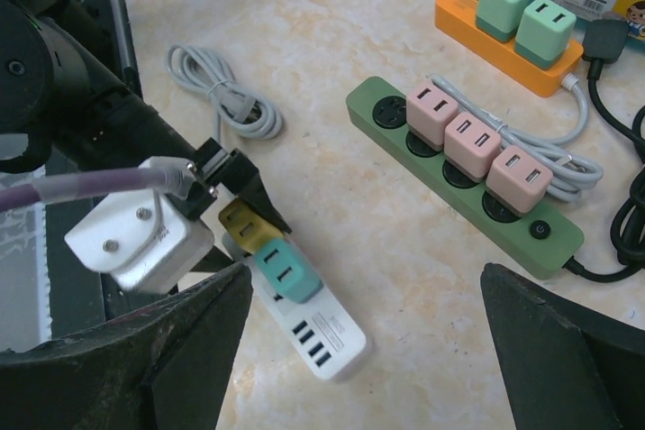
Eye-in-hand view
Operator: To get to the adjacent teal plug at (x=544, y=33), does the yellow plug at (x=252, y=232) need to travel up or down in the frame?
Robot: Up
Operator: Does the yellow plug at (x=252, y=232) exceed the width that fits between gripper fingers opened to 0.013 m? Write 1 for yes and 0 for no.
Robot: 1
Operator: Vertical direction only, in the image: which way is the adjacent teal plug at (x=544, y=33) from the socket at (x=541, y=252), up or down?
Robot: Up
